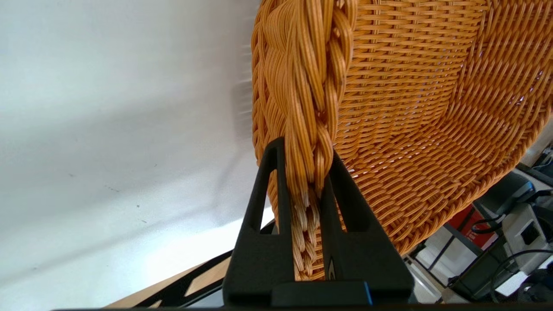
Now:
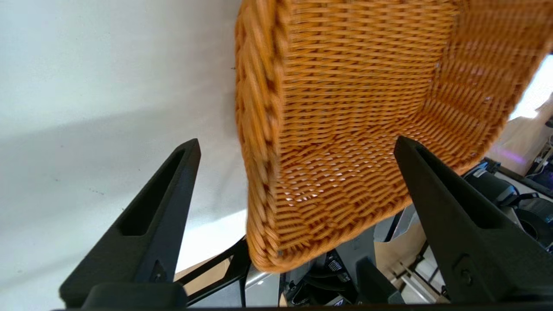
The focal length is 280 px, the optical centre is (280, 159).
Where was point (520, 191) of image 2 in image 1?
[536, 188]
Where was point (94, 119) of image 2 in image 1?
[109, 113]
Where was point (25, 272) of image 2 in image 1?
[39, 270]
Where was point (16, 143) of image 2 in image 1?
[26, 139]
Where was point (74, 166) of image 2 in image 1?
[87, 163]
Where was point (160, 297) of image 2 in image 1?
on the gripper
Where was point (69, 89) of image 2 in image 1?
[82, 81]
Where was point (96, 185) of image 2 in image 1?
[110, 183]
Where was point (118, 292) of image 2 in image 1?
on the gripper
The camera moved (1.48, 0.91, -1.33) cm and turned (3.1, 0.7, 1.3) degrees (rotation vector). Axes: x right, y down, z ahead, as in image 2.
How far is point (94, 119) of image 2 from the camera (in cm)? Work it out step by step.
Match in image 1: (109, 113)
Lens distortion: small
With the camera's turn undone = (109, 113) rotated by (-3.1, -0.7, -1.3) degrees = (105, 132)
Shift in y = 132 − 119 = 13 px
Pixels from centre = 132 − 159 = -27 px
Depth = (focal length × move down − pixels from centre × move ahead) ÷ shift = (280 × 0.91 − (-27) × (-1.33)) ÷ 13 = (254.8 − 35.91) ÷ 13 = 218.89 ÷ 13 = 16.8 cm
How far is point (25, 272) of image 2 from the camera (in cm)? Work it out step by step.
Match in image 1: (39, 270)
Lens distortion: small
With the camera's turn undone = (39, 270) rotated by (-3.1, -0.7, -1.3) degrees = (30, 295)
Shift in y = 295 − 272 = 23 px
Pixels from centre = 295 − 159 = 136 px
Depth = (focal length × move down − pixels from centre × move ahead) ÷ shift = (280 × 0.91 − 136 × (-1.33)) ÷ 23 = (254.8 − (-180.88)) ÷ 23 = 435.68 ÷ 23 = 18.9 cm
